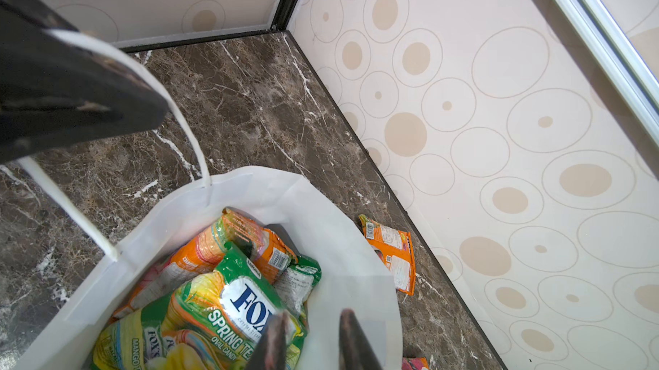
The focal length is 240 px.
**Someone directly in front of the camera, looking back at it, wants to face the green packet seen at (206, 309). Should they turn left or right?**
right

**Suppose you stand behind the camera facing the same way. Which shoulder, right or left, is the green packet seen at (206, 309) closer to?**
left

